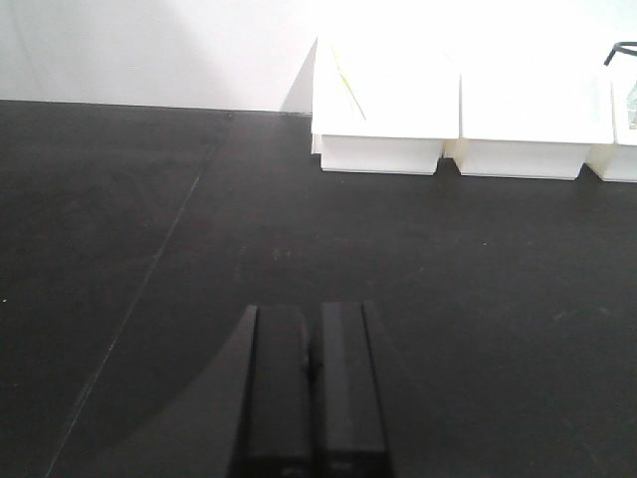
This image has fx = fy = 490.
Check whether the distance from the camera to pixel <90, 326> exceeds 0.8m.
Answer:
no
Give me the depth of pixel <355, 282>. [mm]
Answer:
Roughly 391mm from the viewpoint.
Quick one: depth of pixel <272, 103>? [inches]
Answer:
I'd estimate 29in.
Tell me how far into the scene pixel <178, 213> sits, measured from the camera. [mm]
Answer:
Somewhere near 476mm.
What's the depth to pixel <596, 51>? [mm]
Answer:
Its depth is about 681mm.
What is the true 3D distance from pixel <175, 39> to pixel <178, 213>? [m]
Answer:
Somewhere around 0.34m.
